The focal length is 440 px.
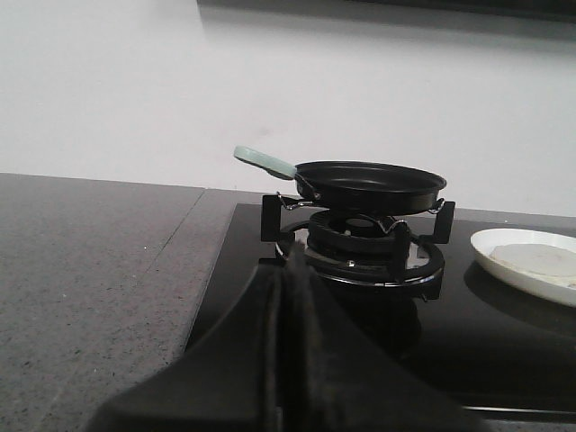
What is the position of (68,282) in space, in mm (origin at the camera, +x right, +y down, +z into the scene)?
(-187, 73, 379)

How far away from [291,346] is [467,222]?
60.7cm

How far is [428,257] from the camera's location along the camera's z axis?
466 millimetres

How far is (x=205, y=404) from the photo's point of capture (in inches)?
2.21

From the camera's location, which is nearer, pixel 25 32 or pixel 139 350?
pixel 139 350

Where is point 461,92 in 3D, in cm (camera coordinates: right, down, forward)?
(27.6, -16.6, 71.1)

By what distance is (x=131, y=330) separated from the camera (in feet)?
1.029

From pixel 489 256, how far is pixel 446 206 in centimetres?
7.2

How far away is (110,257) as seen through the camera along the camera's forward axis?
43.4 cm

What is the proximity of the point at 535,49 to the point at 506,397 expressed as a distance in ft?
2.001

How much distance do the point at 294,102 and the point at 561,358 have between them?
0.508 meters

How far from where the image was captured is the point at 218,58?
2.247 ft

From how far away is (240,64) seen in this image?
0.689 meters

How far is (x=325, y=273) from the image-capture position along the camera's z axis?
1.346ft

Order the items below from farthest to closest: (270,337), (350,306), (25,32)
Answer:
(25,32), (350,306), (270,337)

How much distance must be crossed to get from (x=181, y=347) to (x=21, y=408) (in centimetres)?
9.8

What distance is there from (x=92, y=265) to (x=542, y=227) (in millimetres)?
632

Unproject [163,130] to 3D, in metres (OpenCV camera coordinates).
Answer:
(-0.202, -0.105, 0.713)

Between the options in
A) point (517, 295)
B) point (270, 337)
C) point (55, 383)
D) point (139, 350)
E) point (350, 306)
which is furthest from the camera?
point (517, 295)

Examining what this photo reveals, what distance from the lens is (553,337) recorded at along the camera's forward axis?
34.2cm

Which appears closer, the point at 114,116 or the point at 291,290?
the point at 291,290

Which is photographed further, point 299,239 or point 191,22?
point 191,22

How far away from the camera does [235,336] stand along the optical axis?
8.1 centimetres
